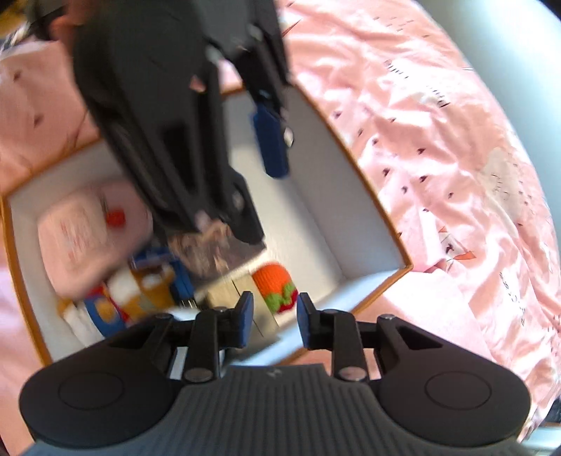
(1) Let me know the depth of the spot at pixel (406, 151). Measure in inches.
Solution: Roughly 15 inches.
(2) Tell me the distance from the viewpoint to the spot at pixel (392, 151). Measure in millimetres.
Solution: Roughly 389 millimetres.
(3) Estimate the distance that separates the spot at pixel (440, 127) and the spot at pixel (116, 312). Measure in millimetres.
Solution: Roughly 563 millimetres.
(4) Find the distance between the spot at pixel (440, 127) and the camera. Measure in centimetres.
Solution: Roughly 40 centimetres.
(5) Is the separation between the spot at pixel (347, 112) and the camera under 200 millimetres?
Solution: No.
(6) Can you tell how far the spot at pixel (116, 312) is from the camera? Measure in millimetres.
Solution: Roughly 185 millimetres.
